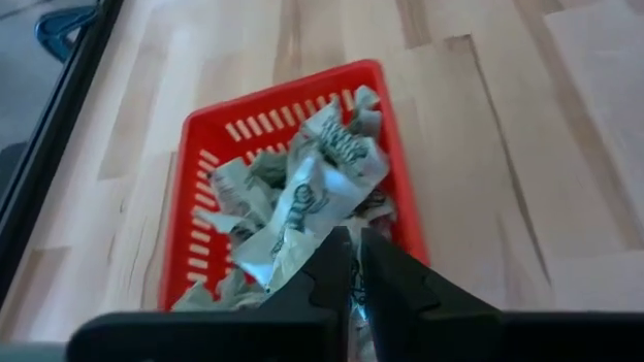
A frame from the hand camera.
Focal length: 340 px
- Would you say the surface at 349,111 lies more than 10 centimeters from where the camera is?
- yes
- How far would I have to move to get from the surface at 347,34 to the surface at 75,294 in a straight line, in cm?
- roughly 27.4 centimeters
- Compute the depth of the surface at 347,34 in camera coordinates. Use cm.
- roughly 26.3 centimeters
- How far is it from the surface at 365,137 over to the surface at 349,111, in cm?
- roughly 3.0 centimeters
